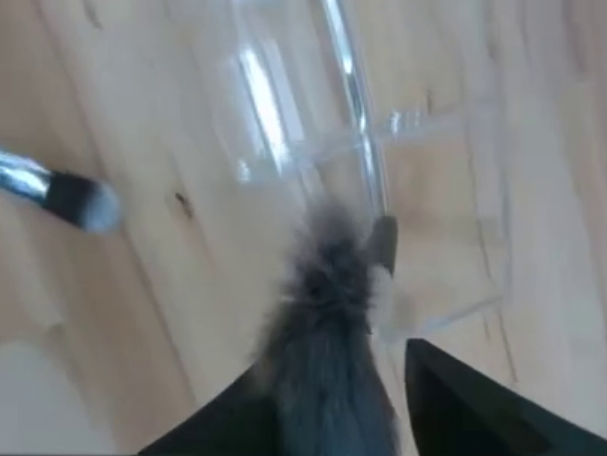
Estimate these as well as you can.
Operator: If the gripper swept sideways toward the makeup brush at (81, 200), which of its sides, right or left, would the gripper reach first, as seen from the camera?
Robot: Right.
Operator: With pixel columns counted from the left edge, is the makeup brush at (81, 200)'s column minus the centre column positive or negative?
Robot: Negative.
